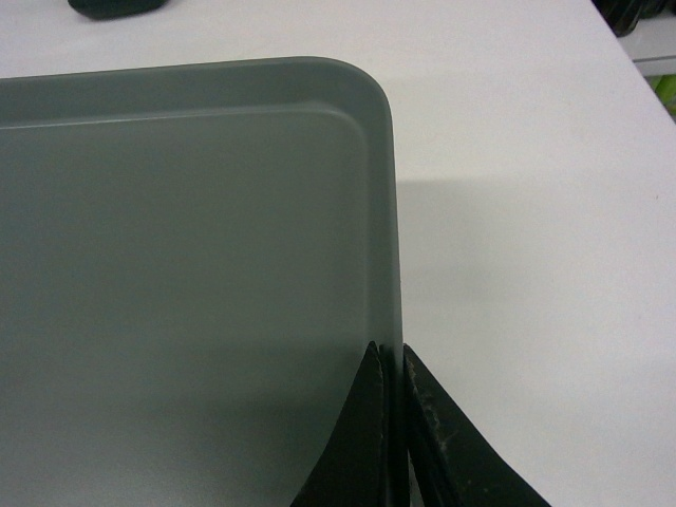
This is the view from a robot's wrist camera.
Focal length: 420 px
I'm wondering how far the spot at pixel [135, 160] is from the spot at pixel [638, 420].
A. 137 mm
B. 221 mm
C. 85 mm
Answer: B. 221 mm
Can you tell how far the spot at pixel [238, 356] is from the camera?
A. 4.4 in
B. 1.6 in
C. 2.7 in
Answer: A. 4.4 in
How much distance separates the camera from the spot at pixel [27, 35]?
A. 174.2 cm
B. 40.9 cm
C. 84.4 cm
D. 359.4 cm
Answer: B. 40.9 cm
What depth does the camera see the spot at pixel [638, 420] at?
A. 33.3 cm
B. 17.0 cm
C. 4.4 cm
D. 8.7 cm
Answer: B. 17.0 cm
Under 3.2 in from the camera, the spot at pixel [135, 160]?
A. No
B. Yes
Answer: A. No
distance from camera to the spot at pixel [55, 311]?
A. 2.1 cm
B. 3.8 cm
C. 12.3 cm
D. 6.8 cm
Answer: C. 12.3 cm
